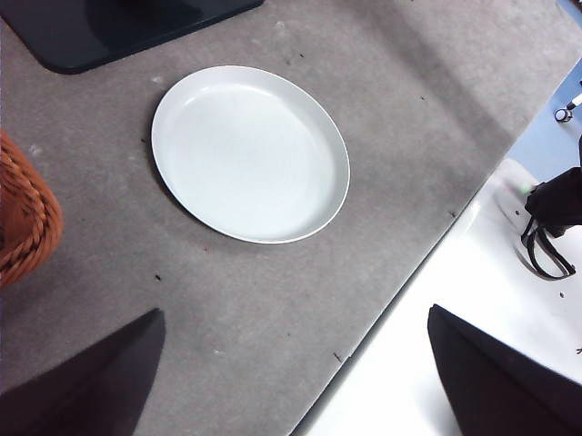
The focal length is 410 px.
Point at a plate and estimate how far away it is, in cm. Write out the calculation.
Location: (251, 154)
Opposite edges: (157, 108), (343, 200)
Size in pixels = √((343 − 157)² + (200 − 108)²) = 208 px
Actual size ≈ 18.8 cm
Distance = focal length × actual size / size in pixels = 410 × 18.8 / 208 = 37.1 cm
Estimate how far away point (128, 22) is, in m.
0.396
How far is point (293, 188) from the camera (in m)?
0.394
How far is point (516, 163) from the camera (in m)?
0.551
